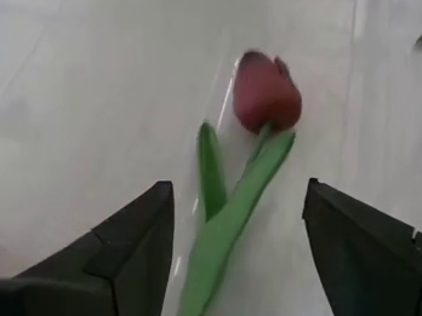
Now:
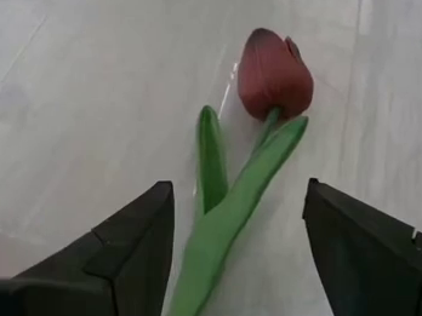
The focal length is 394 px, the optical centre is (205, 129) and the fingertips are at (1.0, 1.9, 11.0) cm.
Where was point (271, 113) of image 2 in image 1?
[263, 128]
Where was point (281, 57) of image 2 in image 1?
[271, 77]
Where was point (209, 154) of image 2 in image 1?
[208, 168]
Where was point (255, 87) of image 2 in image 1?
[247, 106]
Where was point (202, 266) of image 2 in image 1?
[204, 271]
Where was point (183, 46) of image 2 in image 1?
[181, 62]
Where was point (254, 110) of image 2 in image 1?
[248, 125]
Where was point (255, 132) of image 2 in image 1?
[250, 145]
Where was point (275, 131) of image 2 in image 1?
[267, 145]
